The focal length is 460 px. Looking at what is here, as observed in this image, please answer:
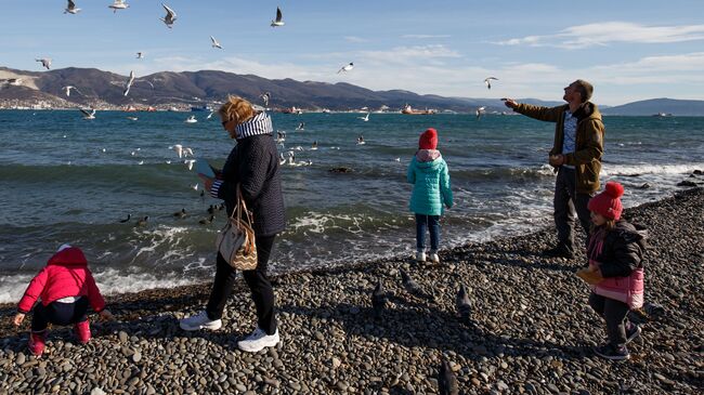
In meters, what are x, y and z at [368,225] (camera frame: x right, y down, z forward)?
(0.47, 0.79, 12.84)

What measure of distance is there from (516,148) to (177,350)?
3765 cm

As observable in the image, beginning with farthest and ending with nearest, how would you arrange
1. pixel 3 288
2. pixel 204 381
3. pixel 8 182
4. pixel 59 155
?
pixel 59 155 → pixel 8 182 → pixel 3 288 → pixel 204 381

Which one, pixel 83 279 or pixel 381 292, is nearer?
pixel 83 279

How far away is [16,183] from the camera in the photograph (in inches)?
726

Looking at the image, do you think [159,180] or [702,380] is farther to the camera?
[159,180]

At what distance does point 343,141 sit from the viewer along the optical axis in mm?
42906

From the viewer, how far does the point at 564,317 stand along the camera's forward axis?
609 centimetres

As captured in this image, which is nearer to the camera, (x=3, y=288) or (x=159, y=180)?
(x=3, y=288)

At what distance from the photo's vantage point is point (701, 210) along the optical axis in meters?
13.5

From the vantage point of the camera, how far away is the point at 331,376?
4660 millimetres

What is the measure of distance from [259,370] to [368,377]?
3.64 feet

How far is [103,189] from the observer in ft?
57.7

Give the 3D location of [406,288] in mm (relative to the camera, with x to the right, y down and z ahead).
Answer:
(791, 1316, 6637)

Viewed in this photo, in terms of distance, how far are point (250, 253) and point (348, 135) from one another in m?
46.7

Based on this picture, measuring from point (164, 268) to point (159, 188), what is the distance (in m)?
9.49

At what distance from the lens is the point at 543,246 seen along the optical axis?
9.20m

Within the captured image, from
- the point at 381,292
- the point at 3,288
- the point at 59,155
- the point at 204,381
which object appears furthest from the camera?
the point at 59,155

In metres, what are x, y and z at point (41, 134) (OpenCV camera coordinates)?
(-29.49, -5.97, 43.62)

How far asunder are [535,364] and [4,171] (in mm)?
23966

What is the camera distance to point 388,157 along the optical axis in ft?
101

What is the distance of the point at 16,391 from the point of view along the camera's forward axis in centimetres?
420

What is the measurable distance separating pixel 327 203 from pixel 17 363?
11420 millimetres
